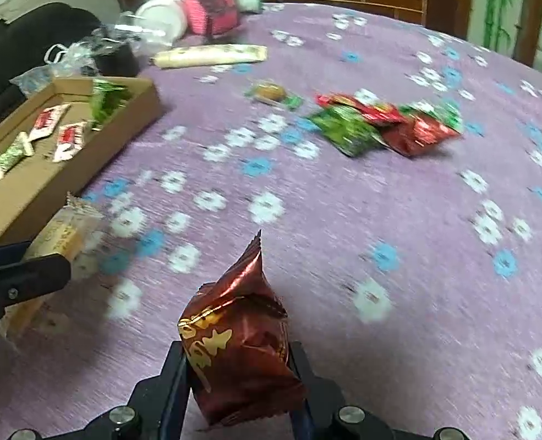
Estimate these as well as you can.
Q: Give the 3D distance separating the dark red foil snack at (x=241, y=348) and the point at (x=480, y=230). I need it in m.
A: 0.201 m
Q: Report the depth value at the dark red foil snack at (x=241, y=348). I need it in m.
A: 0.087 m
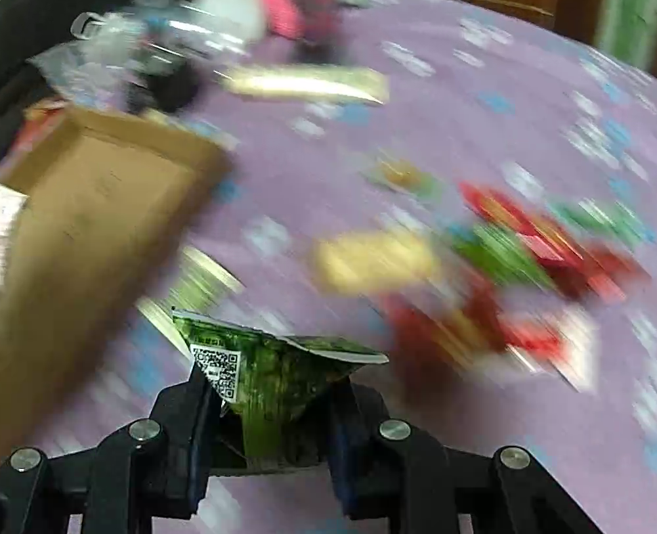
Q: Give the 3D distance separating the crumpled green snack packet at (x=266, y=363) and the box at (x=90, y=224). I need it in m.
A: 0.248 m
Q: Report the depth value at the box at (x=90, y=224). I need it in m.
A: 0.268 m
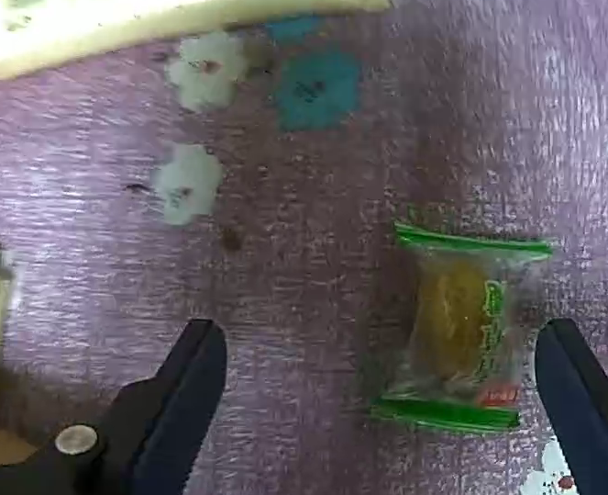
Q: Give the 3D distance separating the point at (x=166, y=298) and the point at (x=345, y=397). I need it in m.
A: 0.052 m
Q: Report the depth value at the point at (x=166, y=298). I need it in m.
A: 0.144 m
